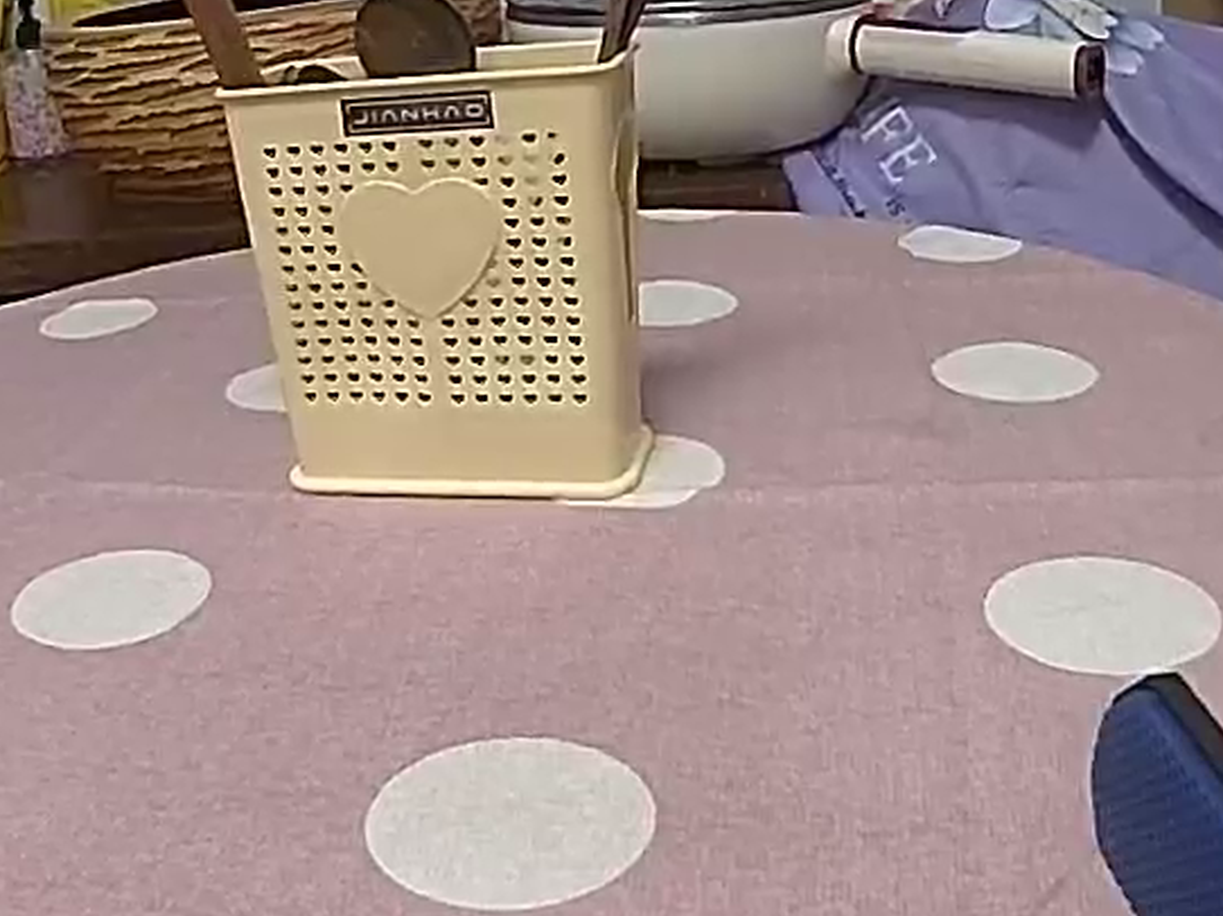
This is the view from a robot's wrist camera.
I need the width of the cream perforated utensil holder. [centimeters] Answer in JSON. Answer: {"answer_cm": 13.5}
